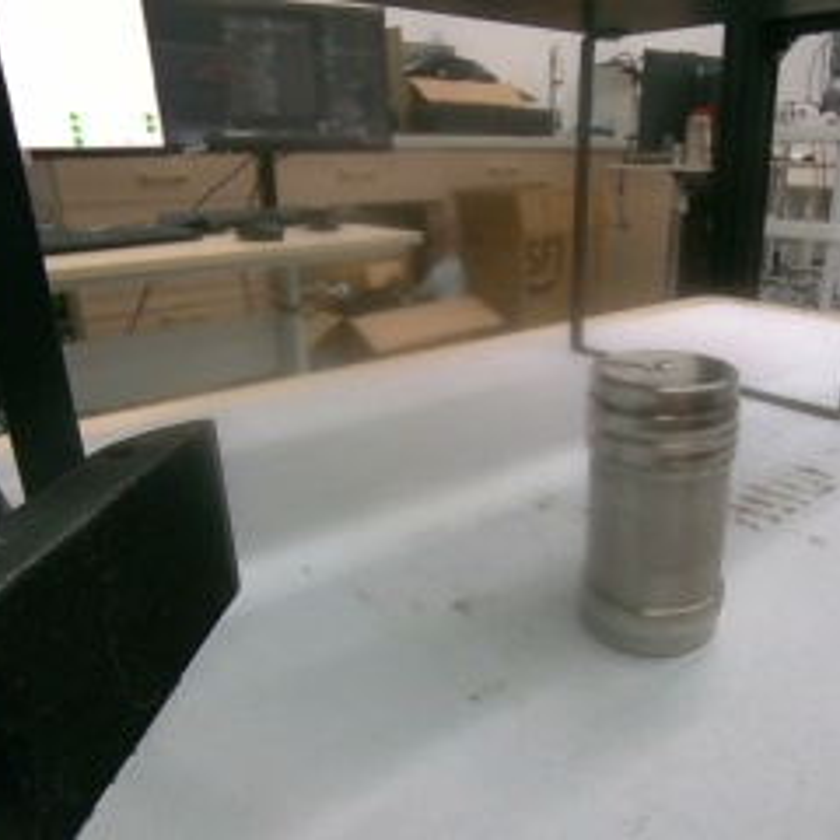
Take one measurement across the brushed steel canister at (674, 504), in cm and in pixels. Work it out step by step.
Real size ≈ 3.7 cm
Opposite edges: (589, 501), (726, 506)
Apparent size = √((726 − 589)² + (506 − 501)²) = 137 px
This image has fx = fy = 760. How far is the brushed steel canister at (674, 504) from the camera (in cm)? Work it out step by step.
Distance from the camera = focal length × real size ÷ apparent size = 760 × 3.7 ÷ 137 = 20.5 cm
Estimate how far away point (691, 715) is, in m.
0.193
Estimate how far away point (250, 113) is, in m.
1.601
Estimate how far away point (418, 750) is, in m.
0.181
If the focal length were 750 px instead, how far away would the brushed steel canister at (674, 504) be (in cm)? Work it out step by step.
Distance from the camera = focal length × real size ÷ apparent size = 750 × 3.7 ÷ 137 = 20.3 cm
